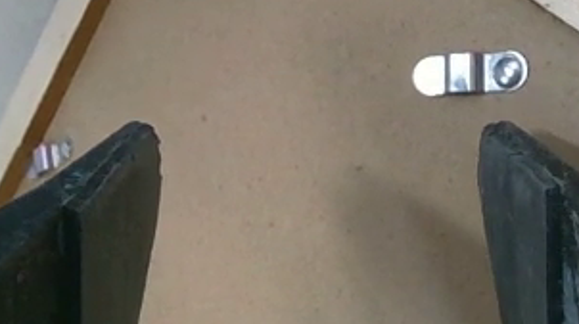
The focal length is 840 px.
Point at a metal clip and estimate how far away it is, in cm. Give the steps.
Pixel: (451, 73)
Endpoints: (412, 75), (526, 70)
Span in the image = √((526 − 412)² + (75 − 70)²) = 114 px
Physical span ≈ 2.3 cm
Distance = focal length × physical span / span in the image = 840 × 2.3 / 114 = 16.9 cm
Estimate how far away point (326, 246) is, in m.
0.177
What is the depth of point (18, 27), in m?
0.296
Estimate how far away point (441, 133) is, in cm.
16.4
